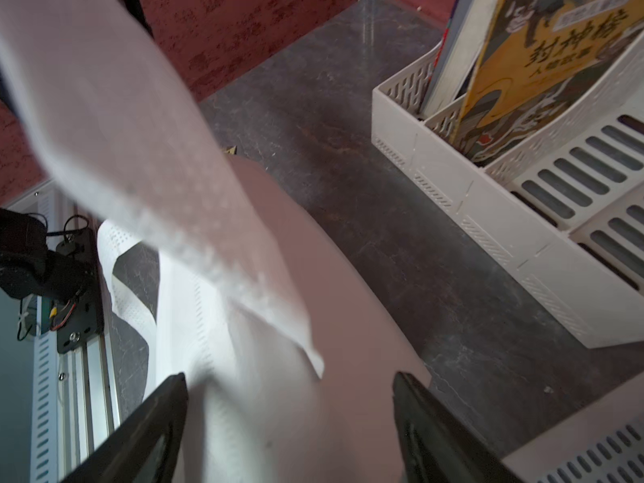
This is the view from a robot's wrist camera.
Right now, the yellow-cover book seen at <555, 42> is 330 millimetres from the gripper tips.
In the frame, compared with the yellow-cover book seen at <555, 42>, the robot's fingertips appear lower.
